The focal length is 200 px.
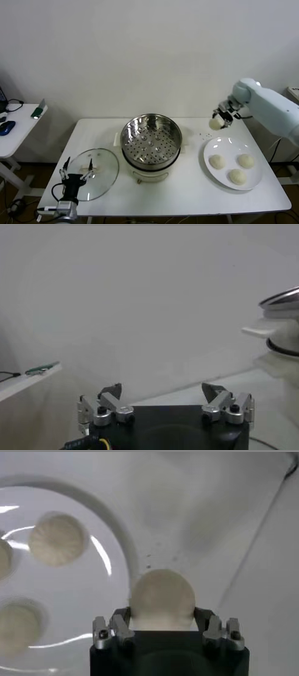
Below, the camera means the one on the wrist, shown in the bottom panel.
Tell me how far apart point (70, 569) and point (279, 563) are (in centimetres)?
43.2

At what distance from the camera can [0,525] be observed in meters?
0.341

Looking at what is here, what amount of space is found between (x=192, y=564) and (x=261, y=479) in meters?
0.258

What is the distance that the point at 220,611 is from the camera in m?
0.469

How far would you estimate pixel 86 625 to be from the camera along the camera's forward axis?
1.358ft

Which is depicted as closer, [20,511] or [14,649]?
[20,511]

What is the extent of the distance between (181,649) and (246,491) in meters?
0.437

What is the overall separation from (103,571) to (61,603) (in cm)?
10.4

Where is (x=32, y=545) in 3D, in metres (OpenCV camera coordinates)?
(-0.211, -0.032, 0.361)

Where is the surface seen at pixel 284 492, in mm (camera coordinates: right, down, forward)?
(299, -157, 432)

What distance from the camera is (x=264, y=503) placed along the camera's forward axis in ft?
1.550

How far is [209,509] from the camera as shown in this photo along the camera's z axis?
1.448 feet

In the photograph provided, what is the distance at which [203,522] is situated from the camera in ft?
1.453

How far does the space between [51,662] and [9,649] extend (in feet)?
0.263

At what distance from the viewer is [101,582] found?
39.8cm

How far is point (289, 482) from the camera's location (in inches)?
16.97

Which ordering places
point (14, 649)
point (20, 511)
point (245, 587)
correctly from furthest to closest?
point (245, 587), point (14, 649), point (20, 511)

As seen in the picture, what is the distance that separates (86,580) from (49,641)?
0.146 meters

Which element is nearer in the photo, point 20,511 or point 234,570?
point 20,511

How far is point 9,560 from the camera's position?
357mm

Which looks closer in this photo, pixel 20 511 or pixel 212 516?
pixel 20 511

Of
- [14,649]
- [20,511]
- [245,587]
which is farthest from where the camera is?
[245,587]

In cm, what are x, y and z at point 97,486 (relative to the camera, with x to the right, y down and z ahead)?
(-9.7, -14.5, 37.6)
